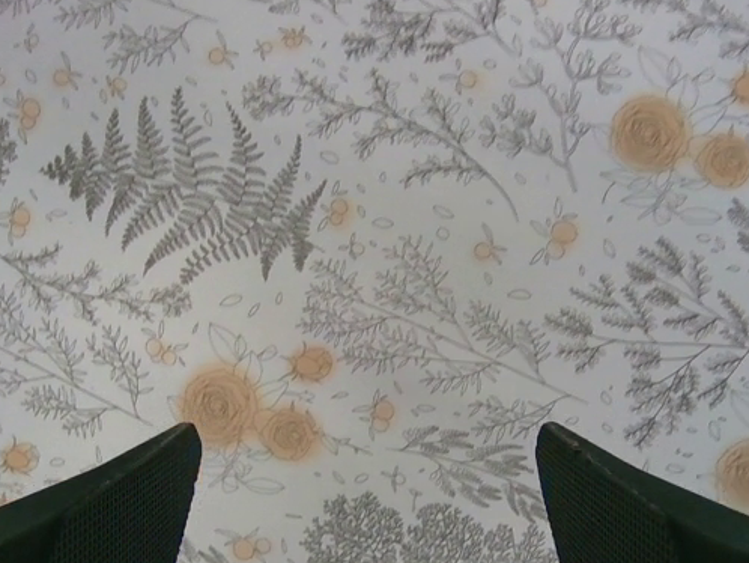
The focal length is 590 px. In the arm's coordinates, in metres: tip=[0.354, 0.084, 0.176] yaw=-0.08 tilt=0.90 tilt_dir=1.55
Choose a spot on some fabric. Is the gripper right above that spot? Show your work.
Fabric: pixel (363, 234)
Where the gripper would land: (393, 405)
Error right in the picture ≈ -0.016 m
Error up in the picture ≈ 0.089 m
Picture right, in the arm's axes = (cos(yaw), sin(yaw)) = (cos(-0.08), sin(-0.08)) = (0.997, -0.080)
Picture up, in the arm's axes = (-sin(yaw), cos(yaw)) = (0.080, 0.997)
Move = error right × picture right + error up × picture up = -0.016 × (0.997, -0.080) + 0.089 × (0.080, 0.997) = (-0.009, 0.090) m
Target = tip + move = (0.354, 0.084) + (-0.009, 0.090) = (0.345, 0.174) m
Distance to move = √((-0.009)² + 0.090²) = 0.090 m
Lined up (within 0.02 m)? 0.090 ≥ 0.02, so no
